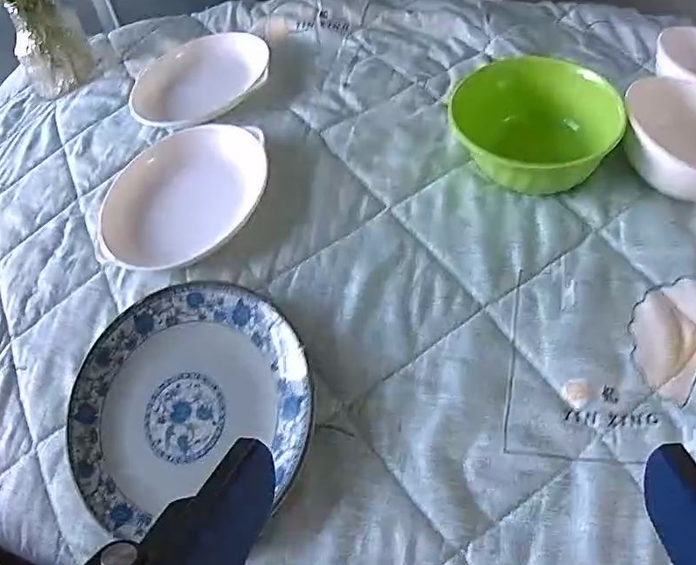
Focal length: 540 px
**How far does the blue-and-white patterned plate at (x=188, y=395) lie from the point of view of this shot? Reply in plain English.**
Maybe 33 cm.

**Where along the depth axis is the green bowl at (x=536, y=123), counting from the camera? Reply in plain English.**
Looks like 39 cm.

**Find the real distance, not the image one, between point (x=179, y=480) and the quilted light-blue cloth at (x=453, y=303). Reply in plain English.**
Estimated: 20 cm.

